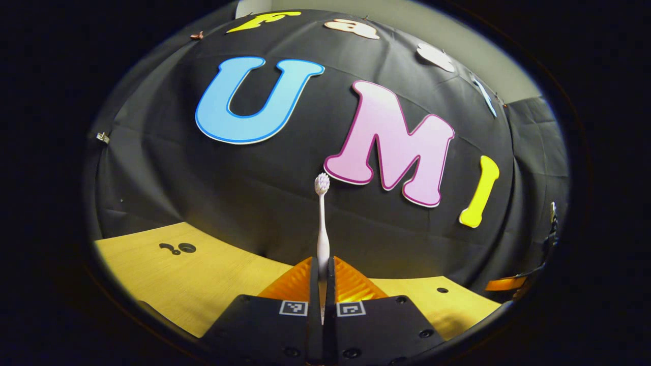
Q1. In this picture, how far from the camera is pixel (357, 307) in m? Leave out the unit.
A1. 0.057

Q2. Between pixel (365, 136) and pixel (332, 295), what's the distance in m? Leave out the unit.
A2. 0.356

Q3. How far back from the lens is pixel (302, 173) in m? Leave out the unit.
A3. 0.361

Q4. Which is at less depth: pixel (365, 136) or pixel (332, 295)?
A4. pixel (332, 295)

